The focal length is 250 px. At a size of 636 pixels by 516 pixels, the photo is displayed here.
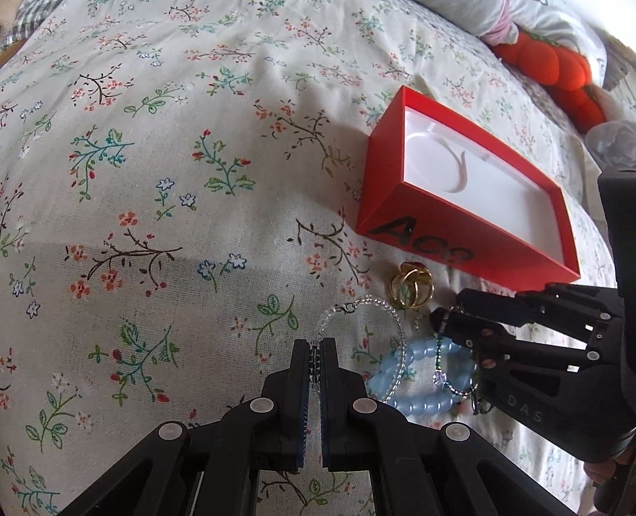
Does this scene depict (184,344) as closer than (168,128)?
Yes

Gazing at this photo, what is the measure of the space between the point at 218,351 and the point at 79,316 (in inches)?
2.90

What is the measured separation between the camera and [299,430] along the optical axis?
0.07m

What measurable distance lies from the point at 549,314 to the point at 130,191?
259 millimetres

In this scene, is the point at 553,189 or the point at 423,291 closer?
the point at 423,291

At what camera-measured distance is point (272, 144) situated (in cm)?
17.8

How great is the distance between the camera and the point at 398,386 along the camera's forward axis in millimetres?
153

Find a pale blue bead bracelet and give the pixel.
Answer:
[421,381]

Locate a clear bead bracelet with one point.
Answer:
(369, 313)

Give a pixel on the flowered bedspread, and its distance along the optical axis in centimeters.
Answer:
[158,198], 14.0 centimeters

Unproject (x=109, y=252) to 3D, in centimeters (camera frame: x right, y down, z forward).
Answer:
(-10.5, -0.8, 11.9)

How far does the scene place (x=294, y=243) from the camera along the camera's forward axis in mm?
158

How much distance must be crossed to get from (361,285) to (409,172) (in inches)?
2.97

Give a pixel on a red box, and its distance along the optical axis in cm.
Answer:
(402, 206), 14.6 cm

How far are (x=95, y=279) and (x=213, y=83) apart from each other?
0.538 feet

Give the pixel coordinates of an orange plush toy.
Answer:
(557, 67)

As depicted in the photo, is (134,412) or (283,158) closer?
(134,412)

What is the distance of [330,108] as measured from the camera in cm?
20.8

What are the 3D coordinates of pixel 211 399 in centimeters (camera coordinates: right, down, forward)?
(-4.9, 6.0, 11.7)

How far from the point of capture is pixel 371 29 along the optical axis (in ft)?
0.92

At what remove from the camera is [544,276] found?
175 mm

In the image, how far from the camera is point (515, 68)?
1.765ft
